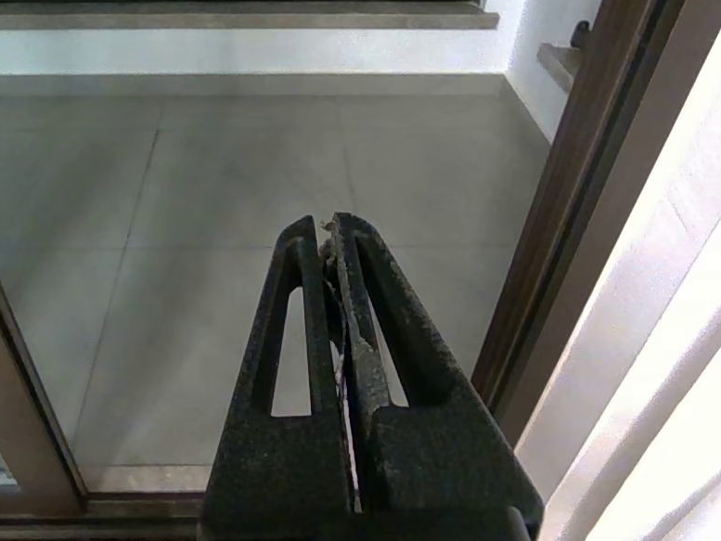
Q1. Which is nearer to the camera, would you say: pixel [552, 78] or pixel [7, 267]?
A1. pixel [7, 267]

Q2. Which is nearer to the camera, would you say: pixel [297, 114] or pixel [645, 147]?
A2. pixel [645, 147]

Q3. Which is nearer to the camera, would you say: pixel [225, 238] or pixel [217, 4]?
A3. pixel [225, 238]

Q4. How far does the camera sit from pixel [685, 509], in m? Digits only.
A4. 0.53

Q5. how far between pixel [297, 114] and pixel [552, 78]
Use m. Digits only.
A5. 0.74

